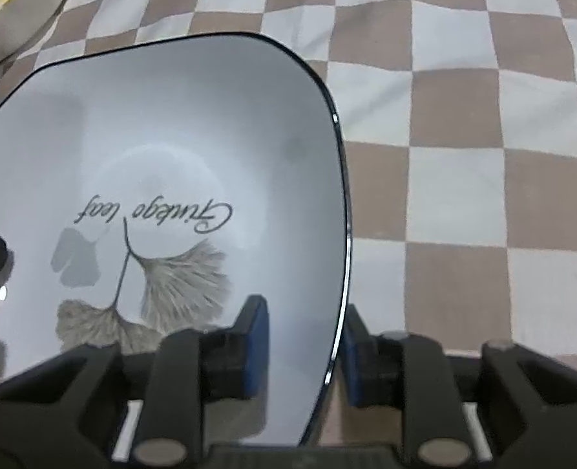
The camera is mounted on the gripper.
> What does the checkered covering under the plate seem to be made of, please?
It seems to be fabric.
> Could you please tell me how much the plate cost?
I'm afraid I can't tell the plate's price from a photo.
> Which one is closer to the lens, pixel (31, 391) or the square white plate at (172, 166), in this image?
pixel (31, 391)
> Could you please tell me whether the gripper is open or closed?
It is open.
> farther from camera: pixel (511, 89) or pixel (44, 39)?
pixel (44, 39)
